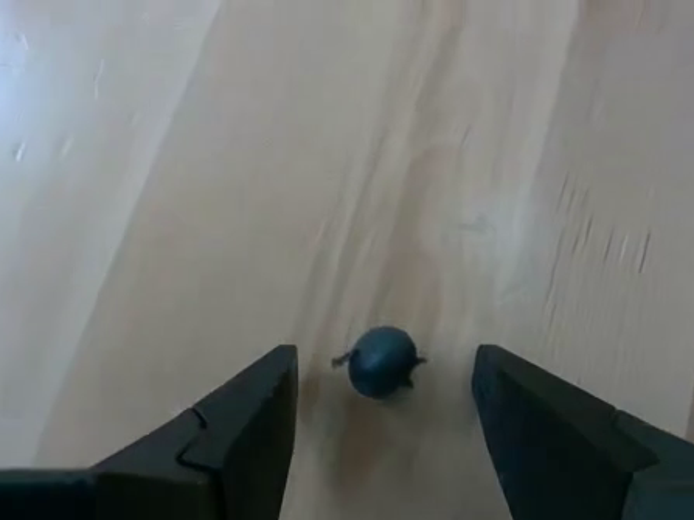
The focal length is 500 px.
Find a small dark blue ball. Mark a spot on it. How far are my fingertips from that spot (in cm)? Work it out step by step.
Where the fingertips would meet: at (398, 372), depth ≈ 11.0 cm
Small dark blue ball: at (381, 359), depth ≈ 10.1 cm
Forward = object depth - fingertip depth = 10.1 - 11.0 = -0.9 cm
Right of the fingertips ≈ -0.4 cm
Down from the fingertips ≈ -0.4 cm
Straight-line distance = sqrt(forward^2 + right^2 + down^2) = sqrt((-0.9)^2 + (-0.4)^2 + (-0.4)^2) = 1.1 cm
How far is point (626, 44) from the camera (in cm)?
12.8
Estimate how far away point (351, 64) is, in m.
0.132
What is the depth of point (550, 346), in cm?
11.1
